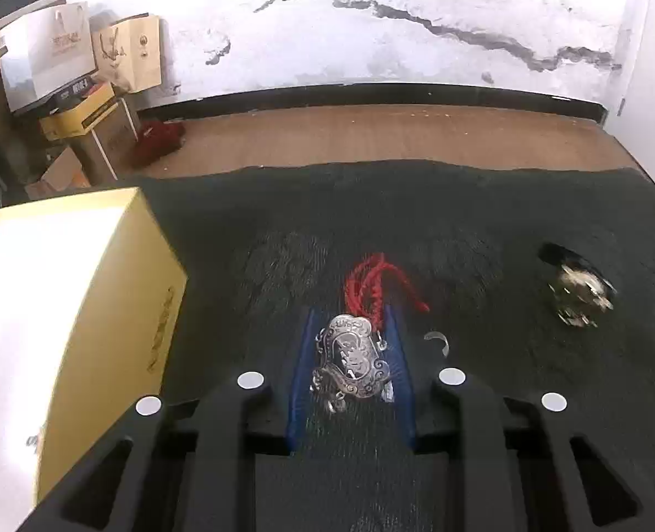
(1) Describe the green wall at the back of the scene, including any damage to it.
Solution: The wall is white rather than green, and it has a long dark crack running across it.
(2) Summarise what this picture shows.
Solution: A gripper with blue-edged jaws is positioned around an engraved silver pendant with a red cord on a black surface, with a yellow-sided box on the left, a shiny metallic item on the right, and stacked boxes by a cracked white wall behind.
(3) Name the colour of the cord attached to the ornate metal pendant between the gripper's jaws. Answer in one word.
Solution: Red
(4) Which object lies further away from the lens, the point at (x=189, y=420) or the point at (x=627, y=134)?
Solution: Probably the point at (x=627, y=134).
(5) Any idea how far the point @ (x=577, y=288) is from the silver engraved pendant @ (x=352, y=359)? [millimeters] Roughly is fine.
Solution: Close to 202mm.
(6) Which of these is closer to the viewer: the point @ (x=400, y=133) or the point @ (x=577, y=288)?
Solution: Should be the point @ (x=577, y=288).
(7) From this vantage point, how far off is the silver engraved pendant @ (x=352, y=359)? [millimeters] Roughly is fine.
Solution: Roughly 121mm.
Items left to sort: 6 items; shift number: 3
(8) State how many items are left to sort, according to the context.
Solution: There are 6 items left to sort.
